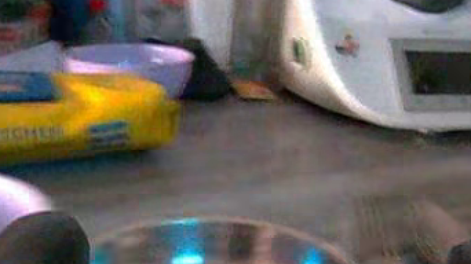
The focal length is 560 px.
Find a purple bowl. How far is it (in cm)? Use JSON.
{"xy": [167, 65], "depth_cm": 58.6}
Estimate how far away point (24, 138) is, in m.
0.41
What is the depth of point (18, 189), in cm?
27.1
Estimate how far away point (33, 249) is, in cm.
8.3
